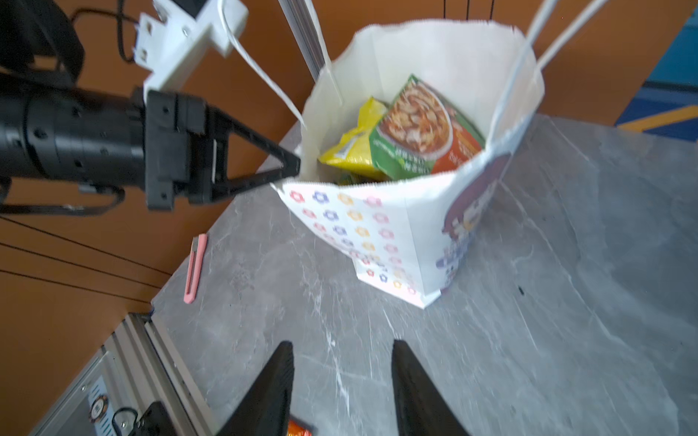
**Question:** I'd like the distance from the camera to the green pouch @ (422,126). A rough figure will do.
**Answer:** 10 inches

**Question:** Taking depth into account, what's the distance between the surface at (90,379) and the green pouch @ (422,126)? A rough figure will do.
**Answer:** 30 inches

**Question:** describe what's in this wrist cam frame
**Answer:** A black robot gripper pinches the rim of a white patterned paper bag with snack-like packets inside, on a grey marbled surface, with the wrist camera's own two dark fingers at the bottom edge.

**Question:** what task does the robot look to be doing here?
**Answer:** Handling or packing a gift bag

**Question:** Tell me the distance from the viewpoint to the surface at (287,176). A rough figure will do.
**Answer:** 9 inches

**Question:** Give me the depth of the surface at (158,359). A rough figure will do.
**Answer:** 19 inches

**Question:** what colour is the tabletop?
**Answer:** The tabletop is grey with lighter veining.

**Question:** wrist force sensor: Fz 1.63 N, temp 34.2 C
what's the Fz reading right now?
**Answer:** 1.63 N

